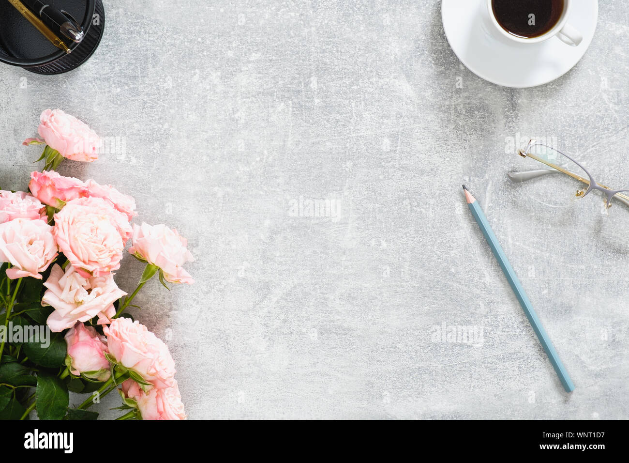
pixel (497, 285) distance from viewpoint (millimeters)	469
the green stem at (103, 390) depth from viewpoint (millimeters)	459
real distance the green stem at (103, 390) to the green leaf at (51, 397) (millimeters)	59
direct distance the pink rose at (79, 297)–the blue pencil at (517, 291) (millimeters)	333
